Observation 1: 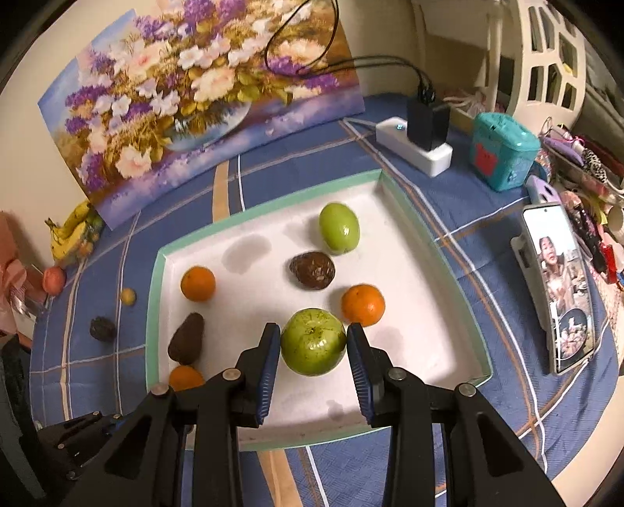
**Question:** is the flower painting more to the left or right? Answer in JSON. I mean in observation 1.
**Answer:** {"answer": "left"}

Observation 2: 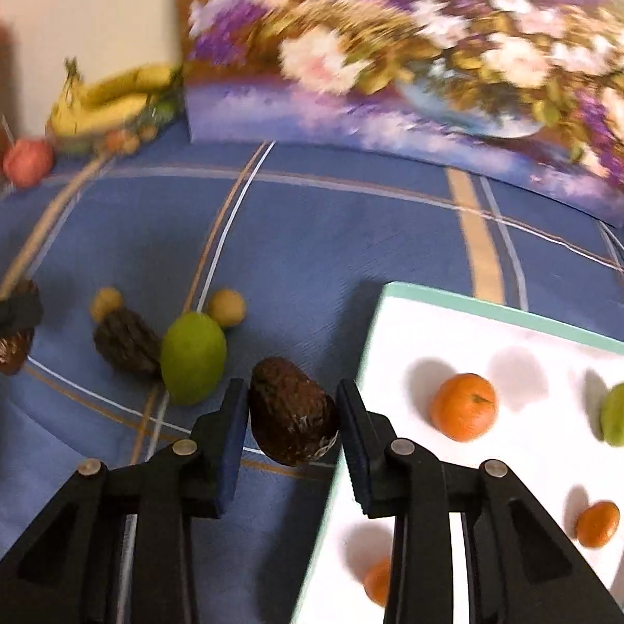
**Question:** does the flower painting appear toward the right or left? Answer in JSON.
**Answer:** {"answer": "right"}

